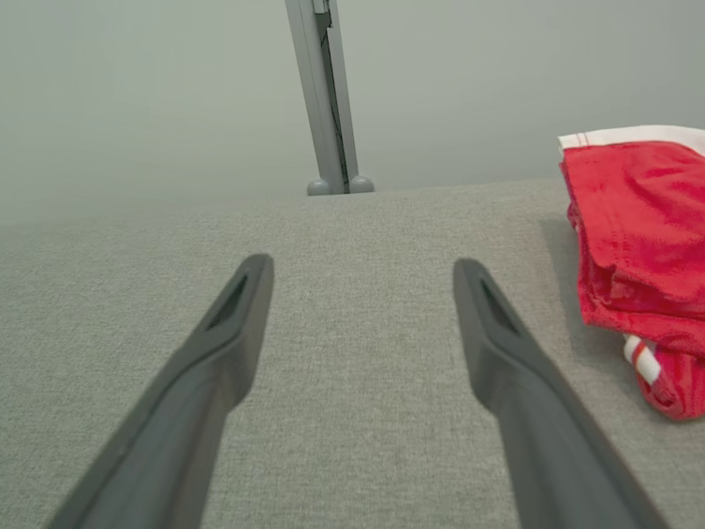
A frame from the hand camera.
greater camera distance (the spot at (553, 492), the spot at (490, 199)) ... the spot at (490, 199)
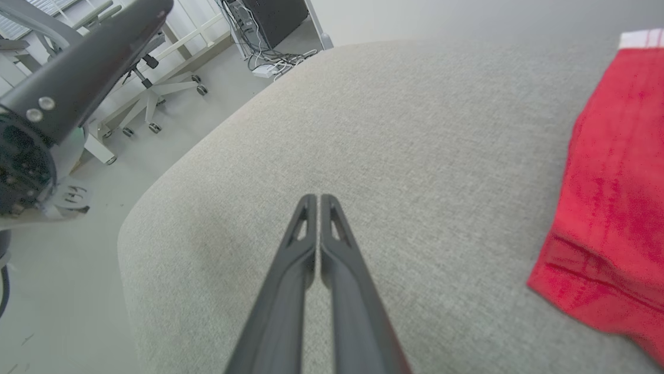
greater camera distance (the spot at (558, 275), the spot at (148, 92)) ... the spot at (148, 92)
